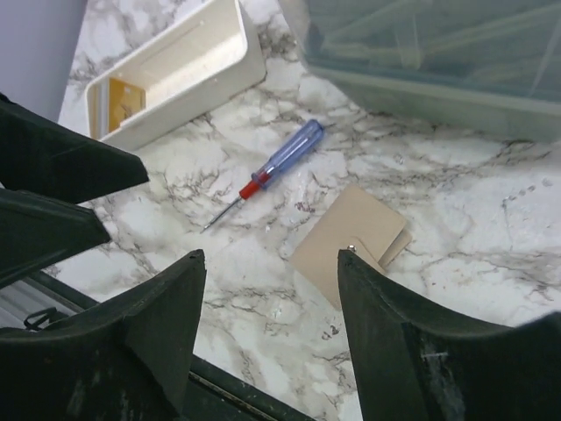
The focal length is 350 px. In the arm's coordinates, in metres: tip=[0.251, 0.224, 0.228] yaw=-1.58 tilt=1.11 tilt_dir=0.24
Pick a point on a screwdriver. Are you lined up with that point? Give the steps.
Screwdriver: at (307, 138)
Going straight down, the gripper lands at: (377, 267)
Offset right in the picture ≈ -0.061 m
Offset up in the picture ≈ 0.137 m
Picture right, in the arm's axes = (cos(yaw), sin(yaw)) = (cos(-1.58), sin(-1.58)) = (-0.009, -1.000)
Picture up, in the arm's axes = (-sin(yaw), cos(yaw)) = (1.000, -0.009)
Move = offset right × picture right + offset up × picture up = -0.061 × (-0.009, -1.000) + 0.137 × (1.000, -0.009) = (0.138, 0.060) m
Goal = tip + move = (0.251, 0.224) + (0.138, 0.060) = (0.389, 0.284) m
Length of the move = √(0.138² + 0.060²) = 0.150 m
Lined up (within 0.02 m)? 0.150 ≥ 0.02, so no
